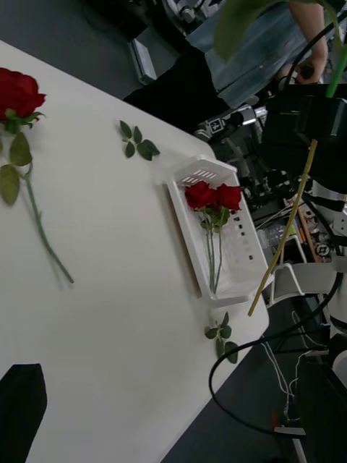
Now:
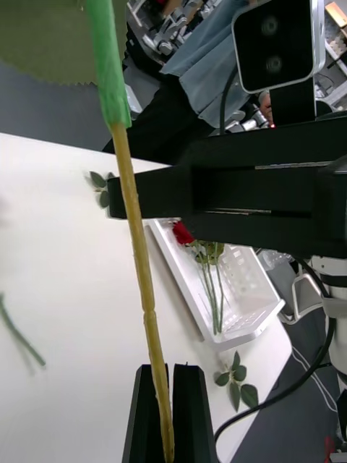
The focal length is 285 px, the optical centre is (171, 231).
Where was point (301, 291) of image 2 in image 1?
[279, 280]
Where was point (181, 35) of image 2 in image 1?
[205, 4]
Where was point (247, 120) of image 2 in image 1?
[260, 106]
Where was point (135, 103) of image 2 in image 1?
[150, 67]
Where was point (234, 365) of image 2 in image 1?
[223, 323]
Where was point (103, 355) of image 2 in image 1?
[118, 288]
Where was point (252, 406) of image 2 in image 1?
[232, 361]
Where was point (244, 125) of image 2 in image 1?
[256, 110]
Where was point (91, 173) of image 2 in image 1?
[120, 122]
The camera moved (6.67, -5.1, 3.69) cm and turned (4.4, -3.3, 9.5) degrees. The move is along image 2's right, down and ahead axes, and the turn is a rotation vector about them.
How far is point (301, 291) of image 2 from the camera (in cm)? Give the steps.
In image 1: (279, 280)
Lens distortion: small
Without the rotation = (279, 280) rotated by (-4.4, 3.3, -9.5) degrees = (309, 284)
Shift in x = 309 - 301 = 8 px, too small to triangulate
Depth by eye ≈ 176.5 cm
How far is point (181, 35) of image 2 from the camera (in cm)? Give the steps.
In image 1: (205, 4)
Lens distortion: too large to triangulate
Depth by eye ≈ 378.5 cm
